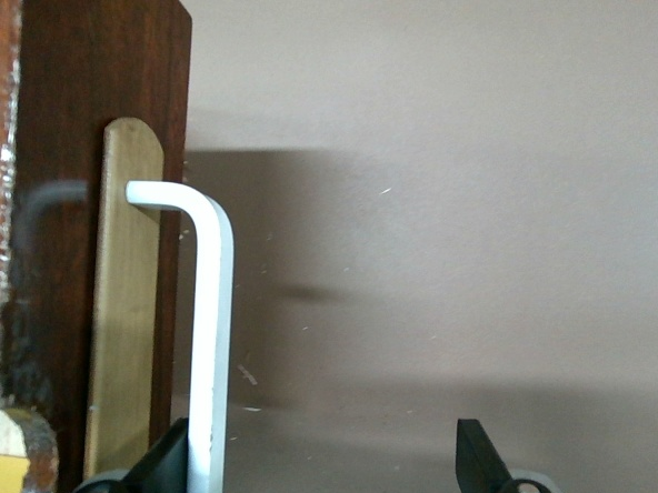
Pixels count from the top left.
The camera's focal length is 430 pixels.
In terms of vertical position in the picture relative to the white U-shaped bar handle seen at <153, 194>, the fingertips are further down.
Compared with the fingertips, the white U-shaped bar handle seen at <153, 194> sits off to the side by 2.2 inches to the left.
